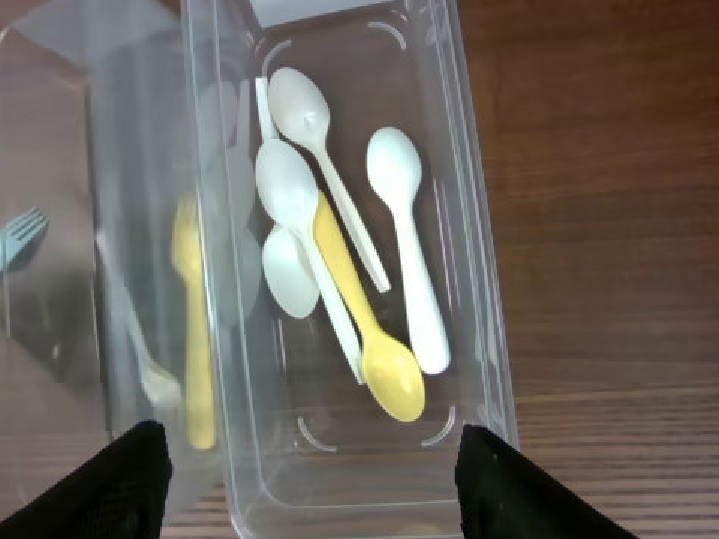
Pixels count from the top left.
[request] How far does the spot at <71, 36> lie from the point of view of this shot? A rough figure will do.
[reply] ~352 millimeters
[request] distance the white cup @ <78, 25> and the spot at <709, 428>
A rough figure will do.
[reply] white cup not found
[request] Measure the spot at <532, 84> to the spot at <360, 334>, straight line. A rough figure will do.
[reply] ~195 millimeters
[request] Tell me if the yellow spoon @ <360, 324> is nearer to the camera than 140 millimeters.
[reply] nope
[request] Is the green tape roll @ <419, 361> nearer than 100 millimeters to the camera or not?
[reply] not in view
